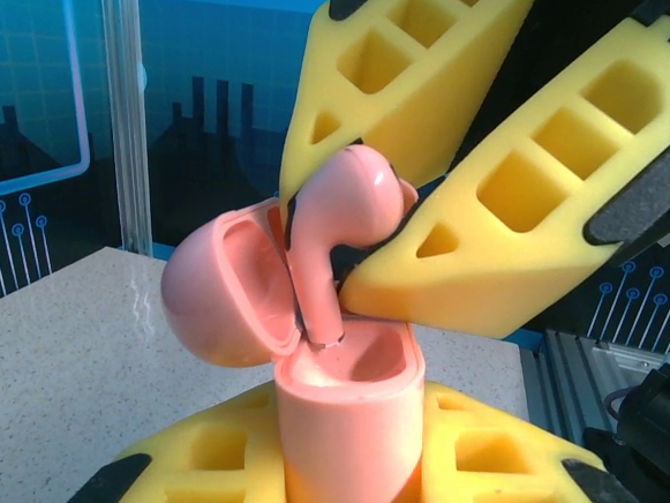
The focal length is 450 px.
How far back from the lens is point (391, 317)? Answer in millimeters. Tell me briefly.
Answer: Close to 78mm.
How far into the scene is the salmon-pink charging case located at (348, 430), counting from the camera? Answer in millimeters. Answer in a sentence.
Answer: That's 55mm.
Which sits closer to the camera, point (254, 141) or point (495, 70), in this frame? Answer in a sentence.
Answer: Point (495, 70) is the nearer one.
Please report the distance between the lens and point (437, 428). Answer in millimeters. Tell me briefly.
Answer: About 73mm from the camera.
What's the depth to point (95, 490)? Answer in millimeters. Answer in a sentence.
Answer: I'd say 62mm.
